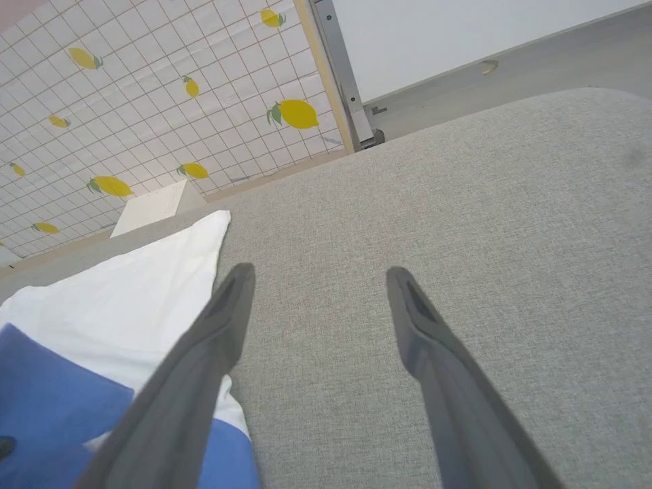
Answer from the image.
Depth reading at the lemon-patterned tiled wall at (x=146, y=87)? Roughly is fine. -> 30 inches
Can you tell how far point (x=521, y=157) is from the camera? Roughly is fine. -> 12 inches
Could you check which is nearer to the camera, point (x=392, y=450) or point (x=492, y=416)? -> point (x=492, y=416)
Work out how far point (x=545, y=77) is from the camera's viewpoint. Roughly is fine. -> 37 inches
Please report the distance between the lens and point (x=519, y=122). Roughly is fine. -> 13 inches
